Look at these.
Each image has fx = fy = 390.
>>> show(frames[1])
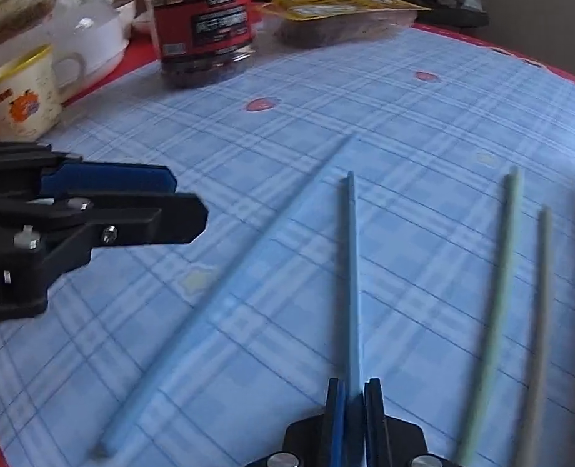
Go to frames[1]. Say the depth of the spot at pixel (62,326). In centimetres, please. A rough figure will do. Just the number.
16
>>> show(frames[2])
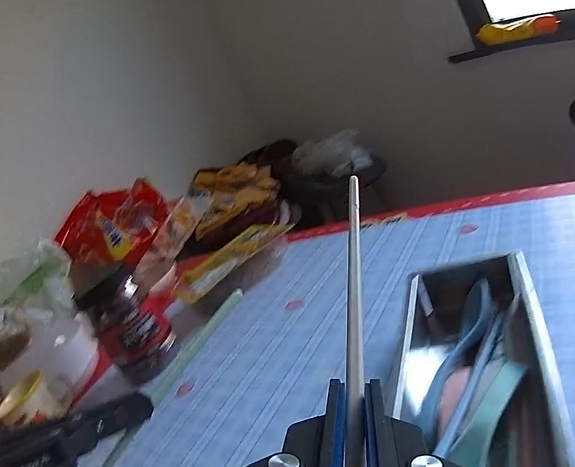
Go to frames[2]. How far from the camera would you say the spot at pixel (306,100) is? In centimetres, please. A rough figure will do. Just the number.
133
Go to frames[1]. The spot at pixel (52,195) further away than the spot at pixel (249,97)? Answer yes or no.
No
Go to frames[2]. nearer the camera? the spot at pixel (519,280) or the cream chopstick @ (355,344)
cream chopstick @ (355,344)
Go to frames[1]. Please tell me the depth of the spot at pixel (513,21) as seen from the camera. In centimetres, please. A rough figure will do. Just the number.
90
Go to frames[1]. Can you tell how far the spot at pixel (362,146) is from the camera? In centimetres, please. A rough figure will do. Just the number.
24
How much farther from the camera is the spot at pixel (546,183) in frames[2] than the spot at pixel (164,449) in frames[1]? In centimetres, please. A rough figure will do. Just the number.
88
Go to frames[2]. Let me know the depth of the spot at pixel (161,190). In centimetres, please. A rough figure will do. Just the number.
110
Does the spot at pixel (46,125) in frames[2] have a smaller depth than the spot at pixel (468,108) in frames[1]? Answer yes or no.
No
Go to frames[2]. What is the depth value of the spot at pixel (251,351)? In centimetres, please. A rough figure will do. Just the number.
40
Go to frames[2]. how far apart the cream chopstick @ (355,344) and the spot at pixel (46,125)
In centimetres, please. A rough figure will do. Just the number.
102
